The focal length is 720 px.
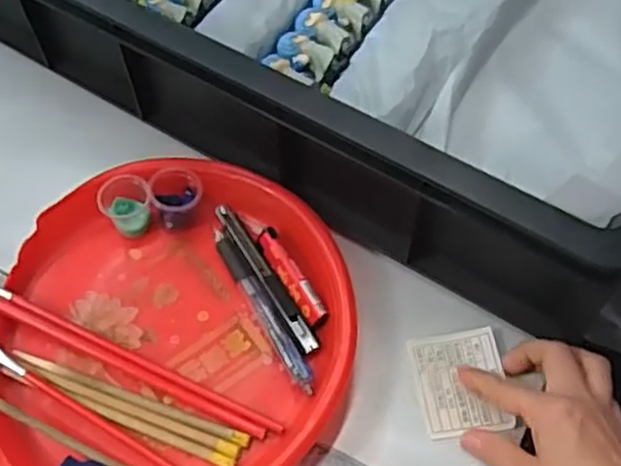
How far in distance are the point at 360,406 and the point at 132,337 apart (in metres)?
0.159

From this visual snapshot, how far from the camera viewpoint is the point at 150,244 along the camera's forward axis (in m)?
0.521

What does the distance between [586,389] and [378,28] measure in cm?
31.7

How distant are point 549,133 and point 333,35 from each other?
0.606 feet

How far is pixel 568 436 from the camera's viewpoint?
0.386 metres

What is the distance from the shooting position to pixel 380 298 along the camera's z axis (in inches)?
19.52

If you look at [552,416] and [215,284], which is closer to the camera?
[552,416]

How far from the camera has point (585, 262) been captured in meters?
0.384

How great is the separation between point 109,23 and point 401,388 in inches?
12.32

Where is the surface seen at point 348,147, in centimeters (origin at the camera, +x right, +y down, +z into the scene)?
(2.2, -5.1, 43.0)

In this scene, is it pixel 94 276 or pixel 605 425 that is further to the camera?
pixel 94 276

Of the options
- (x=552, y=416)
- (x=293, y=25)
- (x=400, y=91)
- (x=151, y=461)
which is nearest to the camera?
(x=552, y=416)

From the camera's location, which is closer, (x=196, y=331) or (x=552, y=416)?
(x=552, y=416)

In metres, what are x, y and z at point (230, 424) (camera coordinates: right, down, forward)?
(-0.051, 0.121, 0.446)

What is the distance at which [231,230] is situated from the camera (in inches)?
20.33

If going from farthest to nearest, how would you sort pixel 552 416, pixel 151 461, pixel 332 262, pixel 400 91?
pixel 400 91
pixel 332 262
pixel 151 461
pixel 552 416

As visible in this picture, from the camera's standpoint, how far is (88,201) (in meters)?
0.519

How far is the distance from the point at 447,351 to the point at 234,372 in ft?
0.464

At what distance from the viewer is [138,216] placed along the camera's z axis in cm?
51.6

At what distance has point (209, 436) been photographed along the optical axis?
17.39 inches

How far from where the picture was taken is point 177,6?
0.608 metres

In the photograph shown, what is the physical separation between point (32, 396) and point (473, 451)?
27.8 cm

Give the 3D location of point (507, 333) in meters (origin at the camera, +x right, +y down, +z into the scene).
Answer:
(0.131, 0.067, 0.480)
